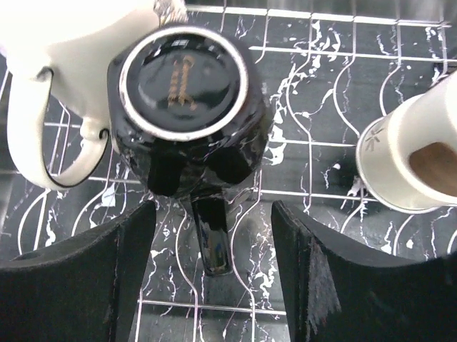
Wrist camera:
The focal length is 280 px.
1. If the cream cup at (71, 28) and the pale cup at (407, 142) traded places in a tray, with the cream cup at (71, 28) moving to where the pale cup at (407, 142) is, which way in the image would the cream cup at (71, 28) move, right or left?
right
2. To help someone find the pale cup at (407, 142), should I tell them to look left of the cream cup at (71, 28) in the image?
no
